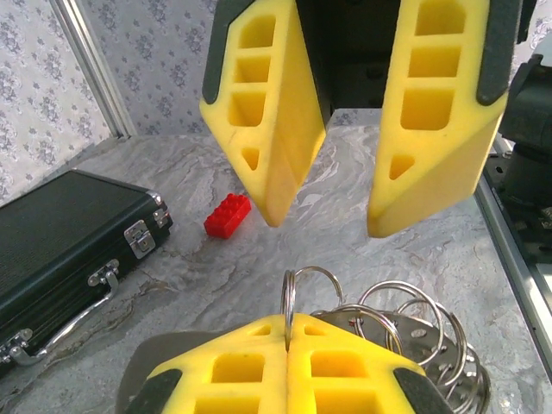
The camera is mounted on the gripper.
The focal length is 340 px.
Were the photo reflected across its horizontal midline, where would the black case at (x=75, y=233) end up, left or right? Answer in JSON.
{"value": "left"}

If the gripper moved sideways into the red block at (x=221, y=224), which side of the gripper, left or right, would lead into the contact, as the camera sees it? Answer in JSON.
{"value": "left"}

